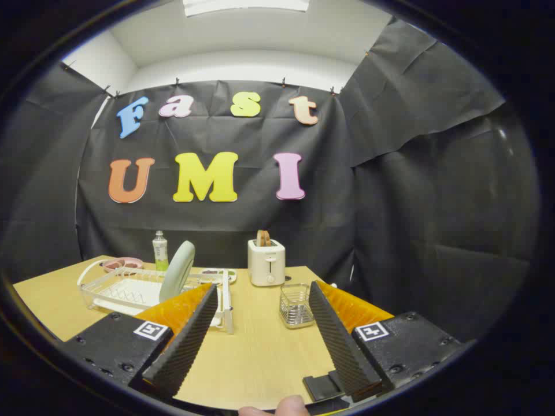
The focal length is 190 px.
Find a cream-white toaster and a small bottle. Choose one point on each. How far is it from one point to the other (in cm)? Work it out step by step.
Cream-white toaster: at (265, 257), depth ≈ 61.8 cm
Small bottle: at (160, 241), depth ≈ 64.4 cm
Difference across the image ≈ 42.1 cm
Depth difference = 64.4 − 61.8 = 2.6 cm
Distance = √(difference across the image² + depth difference²) = √(42.1² + 2.6²) = 42.2 cm
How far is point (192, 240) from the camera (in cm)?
90.4
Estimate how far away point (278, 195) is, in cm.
100.1
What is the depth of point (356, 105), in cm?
90.3
